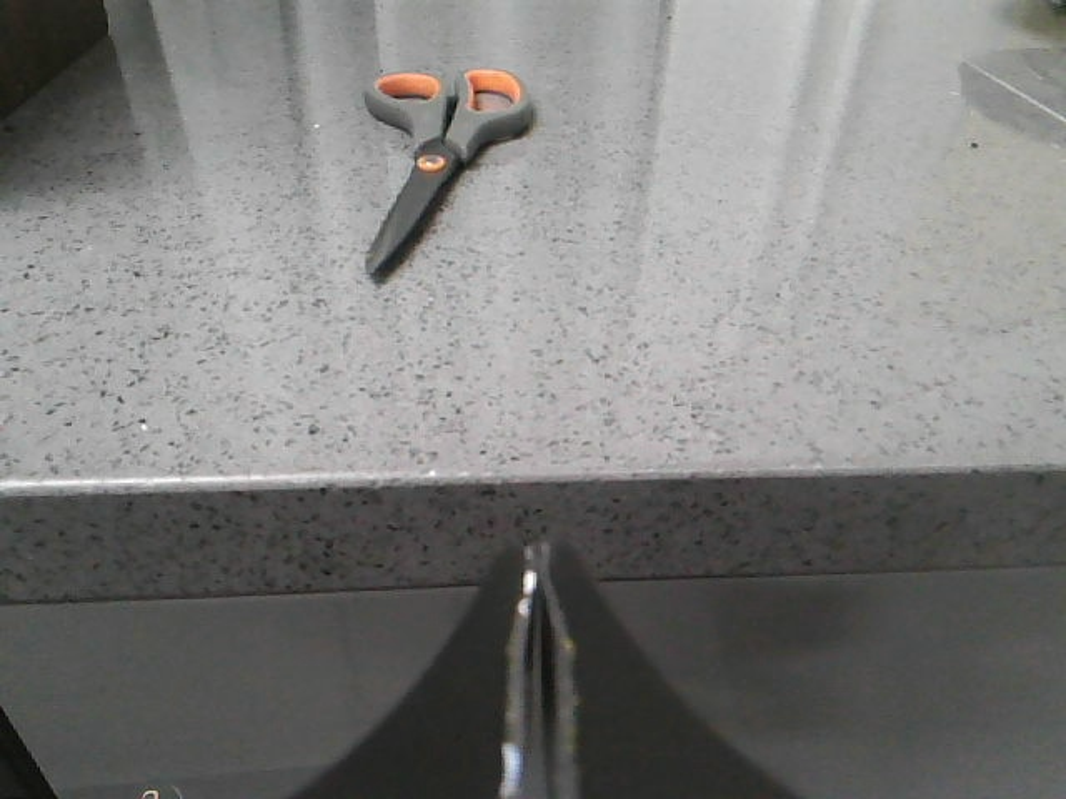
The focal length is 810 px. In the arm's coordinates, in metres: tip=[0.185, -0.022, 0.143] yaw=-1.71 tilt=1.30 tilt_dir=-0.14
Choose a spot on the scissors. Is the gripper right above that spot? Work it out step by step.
Scissors: pixel (450, 124)
Spot straight below the gripper: (545, 759)
Offset right in the picture ~ -0.036 m
Offset up in the picture ~ 0.290 m
Picture right, in the arm's axes = (cos(yaw), sin(yaw)) = (cos(-1.71), sin(-1.71)) = (-0.139, -0.990)
Picture up, in the arm's axes = (-sin(yaw), cos(yaw)) = (0.990, -0.139)
Move = offset right * picture right + offset up * picture up = -0.036 * (-0.139, -0.990) + 0.290 * (0.990, -0.139) = (0.292, -0.005) m
Target = tip + move = (0.185, -0.022) + (0.292, -0.005) = (0.477, -0.027) m
Distance to move = sqrt(0.292**2 + (-0.005)**2) = 0.292 m
Lined up (within 0.02 m)? 0.292 >= 0.02, so no
